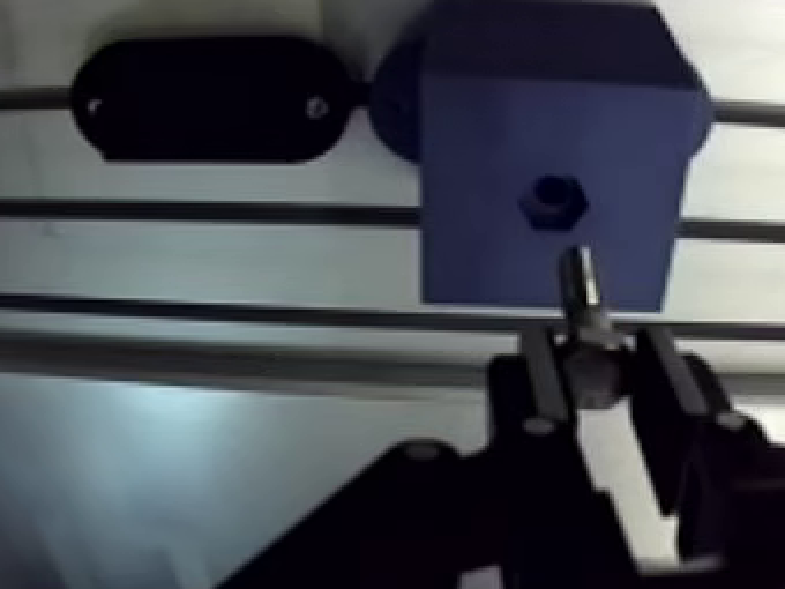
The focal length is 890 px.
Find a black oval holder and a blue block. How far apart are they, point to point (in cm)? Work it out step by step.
Black oval holder: at (208, 95), depth ~ 29.4 cm
Blue block: at (555, 146), depth ~ 23.7 cm
Gap in the image plane ~ 11.4 cm
Depth gap = 29.4 - 23.7 = 5.7 cm
Distance = sqrt(gap in the image plane**2 + depth gap**2) = sqrt(11.4**2 + 5.7**2) = 12.7 cm
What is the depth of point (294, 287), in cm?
35.7
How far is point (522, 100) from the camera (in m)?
0.230
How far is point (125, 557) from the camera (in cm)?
45.9
